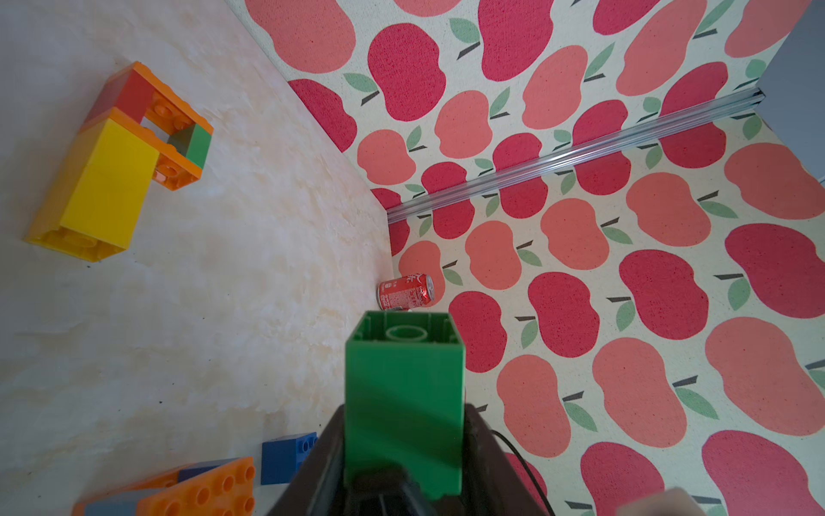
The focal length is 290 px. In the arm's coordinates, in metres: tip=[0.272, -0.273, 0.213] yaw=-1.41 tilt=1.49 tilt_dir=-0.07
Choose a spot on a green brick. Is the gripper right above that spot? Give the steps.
Green brick: pixel (404, 371)
Spot straight below the gripper: (14, 477)
Gap right in the image ≈ -0.027 m, ignoring height (the point only appears right of the landing spot because of the viewpoint)
Gap up in the image ≈ -0.001 m
Image right, in the arm's axes = (cos(yaw), sin(yaw)) = (cos(-1.41), sin(-1.41)) = (0.160, -0.987)
Image up, in the arm's axes = (-sin(yaw), cos(yaw)) = (0.987, 0.160)
Move = gap right × image right + gap up × image up = -0.027 × (0.160, -0.987) + (-0.001) × (0.987, 0.160) = (-0.005, 0.026) m
Goal = tip + move = (0.272, -0.273) + (-0.005, 0.026) = (0.267, -0.247) m
Distance to move = √((-0.005)² + 0.026²) = 0.026 m
Lined up (within 0.02 m)? 0.026 ≥ 0.02, so no
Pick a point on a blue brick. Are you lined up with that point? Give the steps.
Blue brick: pixel (286, 457)
Spot straight below the gripper: (14, 477)
Gap right in the image ≈ 0.150 m
Gap up in the image ≈ 0.045 m
Image right, in the arm's axes = (cos(yaw), sin(yaw)) = (cos(-1.41), sin(-1.41)) = (0.160, -0.987)
Image up, in the arm's axes = (-sin(yaw), cos(yaw)) = (0.987, 0.160)
Move = gap right × image right + gap up × image up = 0.150 × (0.160, -0.987) + 0.045 × (0.987, 0.160) = (0.068, -0.141) m
Goal = tip + move = (0.272, -0.273) + (0.068, -0.141) = (0.340, -0.414) m
Distance to move = √(0.068² + (-0.141)²) = 0.157 m
Lined up (within 0.02 m)? 0.157 ≥ 0.02, so no
